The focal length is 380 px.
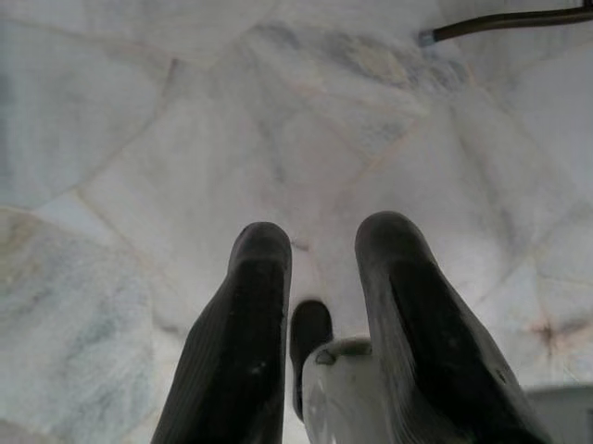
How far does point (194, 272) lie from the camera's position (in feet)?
2.09

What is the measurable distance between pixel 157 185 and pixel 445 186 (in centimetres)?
50.3

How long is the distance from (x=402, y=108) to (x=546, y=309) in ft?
1.45

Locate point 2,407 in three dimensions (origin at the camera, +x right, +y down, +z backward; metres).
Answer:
(-0.481, 0.301, -0.606)

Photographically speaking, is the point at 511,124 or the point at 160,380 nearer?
the point at 160,380

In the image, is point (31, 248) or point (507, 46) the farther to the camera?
point (507, 46)

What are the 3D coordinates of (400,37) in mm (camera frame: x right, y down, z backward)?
(184, -337, -682)

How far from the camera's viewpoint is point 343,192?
657 millimetres

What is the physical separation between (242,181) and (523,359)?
0.59 metres

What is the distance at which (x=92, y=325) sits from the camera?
2.038 ft

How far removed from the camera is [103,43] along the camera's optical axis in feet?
2.14

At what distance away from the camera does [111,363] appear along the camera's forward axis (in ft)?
2.03

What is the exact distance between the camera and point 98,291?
0.62 m

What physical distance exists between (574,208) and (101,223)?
0.84m

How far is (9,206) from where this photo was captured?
2.052 feet

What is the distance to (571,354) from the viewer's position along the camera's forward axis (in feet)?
2.19

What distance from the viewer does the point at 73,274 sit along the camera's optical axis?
62.5cm

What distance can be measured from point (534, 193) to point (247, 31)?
59.4cm

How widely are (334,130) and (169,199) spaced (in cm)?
31.1

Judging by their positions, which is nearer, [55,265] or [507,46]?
[55,265]

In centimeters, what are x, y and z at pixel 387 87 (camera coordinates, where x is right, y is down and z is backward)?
(15.8, -24.2, -67.4)
